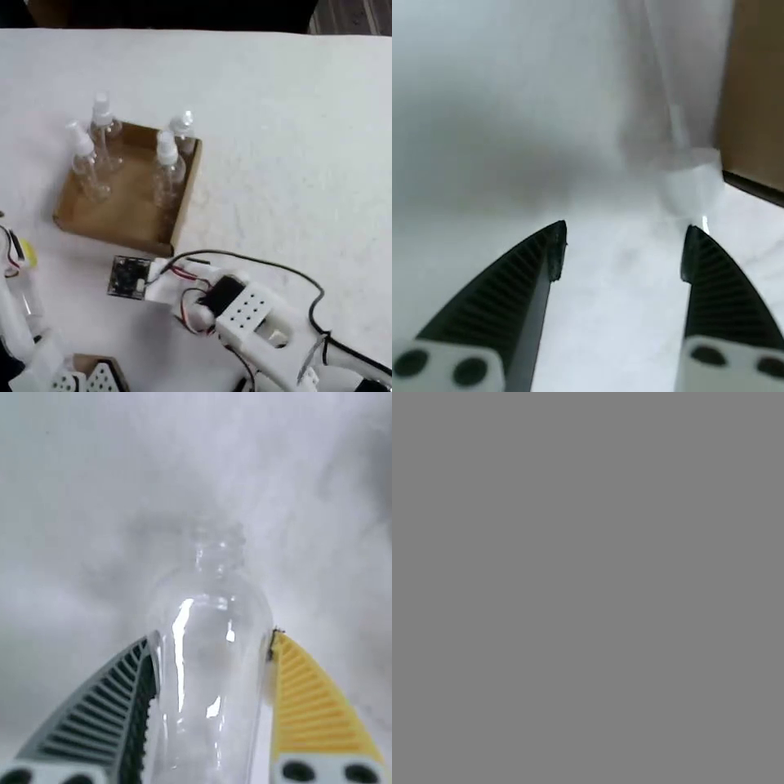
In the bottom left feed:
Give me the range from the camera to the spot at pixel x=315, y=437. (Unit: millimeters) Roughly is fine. 104
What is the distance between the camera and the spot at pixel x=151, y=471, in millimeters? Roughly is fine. 108
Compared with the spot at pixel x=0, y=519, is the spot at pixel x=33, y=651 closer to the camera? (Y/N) N.
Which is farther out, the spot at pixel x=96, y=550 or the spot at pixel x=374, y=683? spot at pixel x=374, y=683
